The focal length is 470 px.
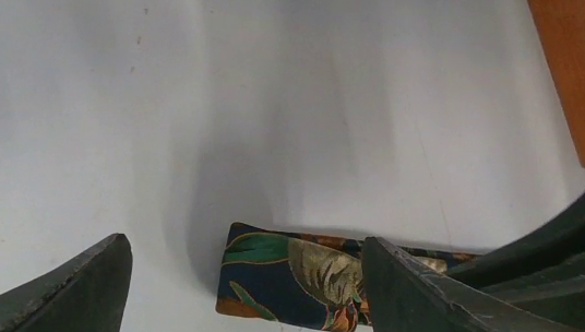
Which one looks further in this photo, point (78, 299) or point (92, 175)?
point (92, 175)

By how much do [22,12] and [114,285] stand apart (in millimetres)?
125

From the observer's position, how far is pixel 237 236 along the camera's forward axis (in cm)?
20.2

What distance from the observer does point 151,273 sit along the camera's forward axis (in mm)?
198

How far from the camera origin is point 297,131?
10.34 inches

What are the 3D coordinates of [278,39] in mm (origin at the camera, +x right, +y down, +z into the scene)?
(-8, -70, 264)

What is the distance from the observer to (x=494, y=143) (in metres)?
0.388

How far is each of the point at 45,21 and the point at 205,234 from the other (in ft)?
0.375

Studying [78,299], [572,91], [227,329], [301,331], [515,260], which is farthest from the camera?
[572,91]

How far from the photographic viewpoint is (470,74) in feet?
1.249

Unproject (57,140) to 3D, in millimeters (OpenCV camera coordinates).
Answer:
(-95, -10, 183)

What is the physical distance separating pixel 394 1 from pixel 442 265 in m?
0.180

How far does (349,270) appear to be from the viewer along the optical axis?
0.197 m

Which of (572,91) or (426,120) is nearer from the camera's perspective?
(426,120)

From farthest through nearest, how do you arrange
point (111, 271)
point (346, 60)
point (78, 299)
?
point (346, 60) > point (111, 271) > point (78, 299)

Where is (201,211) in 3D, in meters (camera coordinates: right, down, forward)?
(-0.043, 0.021, 0.218)

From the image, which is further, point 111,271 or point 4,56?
point 4,56

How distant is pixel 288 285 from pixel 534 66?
1.197 feet

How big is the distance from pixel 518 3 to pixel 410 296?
1.381ft

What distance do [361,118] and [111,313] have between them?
0.207 m

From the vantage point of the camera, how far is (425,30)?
351mm

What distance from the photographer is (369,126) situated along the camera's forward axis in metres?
0.300

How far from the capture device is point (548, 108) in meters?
0.454
